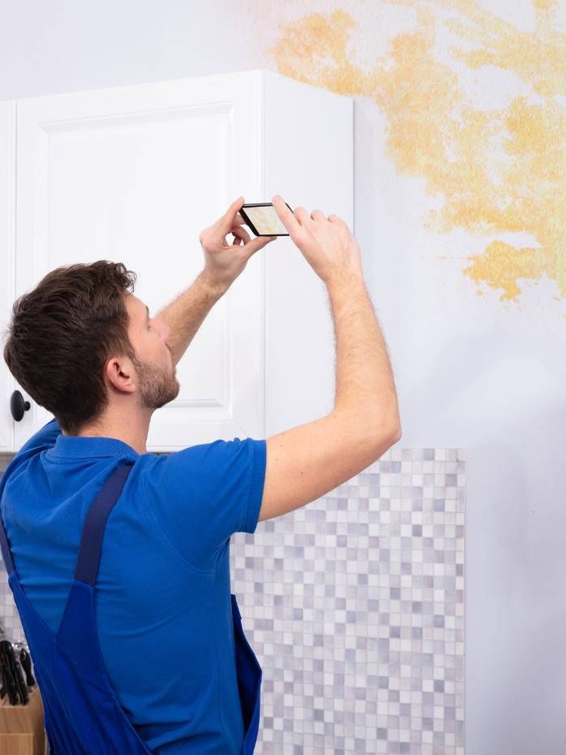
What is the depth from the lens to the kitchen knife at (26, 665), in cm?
252.0
